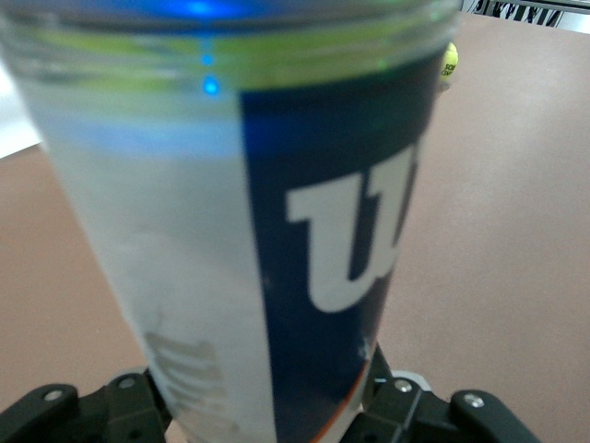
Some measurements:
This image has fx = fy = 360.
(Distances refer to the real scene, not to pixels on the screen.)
[request] Point <128, 303> and point <32, 412>: distance?
[reply] About 4.2 centimetres
[request] Along the optical axis, what's the offset from point <128, 303> to point <40, 263>?
[reply] About 19.2 centimetres
[request] Camera-to-point <111, 28> range?
[reply] About 9.1 centimetres
[request] Please compute the straight-line distance between point <279, 360> and point <315, 221>.
[reply] About 3.7 centimetres
[request] Of point <279, 360> and point <340, 14>, which one is farther from the camera?
[reply] Point <340, 14>
